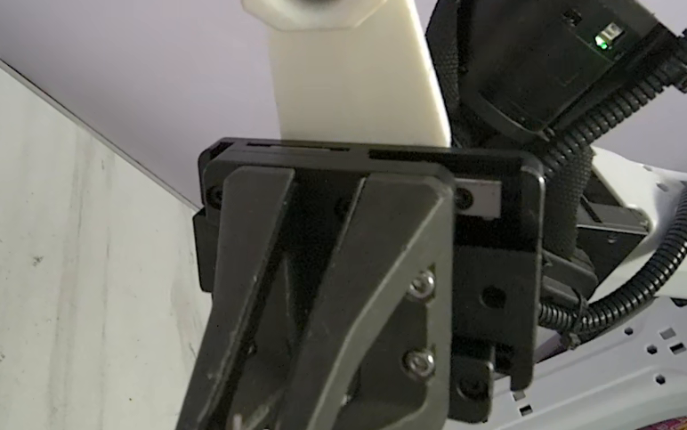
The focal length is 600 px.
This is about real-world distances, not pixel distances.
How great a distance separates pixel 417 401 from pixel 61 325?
1.400ft

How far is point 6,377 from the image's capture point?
438 millimetres

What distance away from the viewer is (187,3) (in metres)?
0.648

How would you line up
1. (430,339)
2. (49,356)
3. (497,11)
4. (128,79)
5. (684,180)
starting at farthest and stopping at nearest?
(128,79)
(49,356)
(684,180)
(497,11)
(430,339)

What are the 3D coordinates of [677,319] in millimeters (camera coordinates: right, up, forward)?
(219, -62, 467)

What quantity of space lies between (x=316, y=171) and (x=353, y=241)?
0.030m

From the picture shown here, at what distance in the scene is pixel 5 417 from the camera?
422 millimetres

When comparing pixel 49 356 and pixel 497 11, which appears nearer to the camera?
pixel 497 11

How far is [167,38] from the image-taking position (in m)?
0.671

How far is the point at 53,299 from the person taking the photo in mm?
508

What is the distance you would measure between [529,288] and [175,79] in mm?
603

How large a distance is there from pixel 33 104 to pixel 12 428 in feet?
1.170

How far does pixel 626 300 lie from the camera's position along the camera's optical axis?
289mm

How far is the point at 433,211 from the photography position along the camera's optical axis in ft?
0.502

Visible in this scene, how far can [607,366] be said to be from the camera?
47.4 cm

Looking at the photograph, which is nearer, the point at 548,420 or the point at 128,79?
the point at 548,420

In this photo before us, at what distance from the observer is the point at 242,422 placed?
0.128m

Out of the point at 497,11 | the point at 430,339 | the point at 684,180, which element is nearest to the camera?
the point at 430,339

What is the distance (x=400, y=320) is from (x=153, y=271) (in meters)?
0.494

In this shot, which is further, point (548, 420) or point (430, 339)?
point (548, 420)

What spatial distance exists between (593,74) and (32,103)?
0.605 metres

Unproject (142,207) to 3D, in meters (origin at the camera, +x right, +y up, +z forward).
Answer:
(-0.229, 0.008, 0.652)

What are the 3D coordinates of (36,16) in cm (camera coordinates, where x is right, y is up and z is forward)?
(-37.5, 22.6, 66.0)
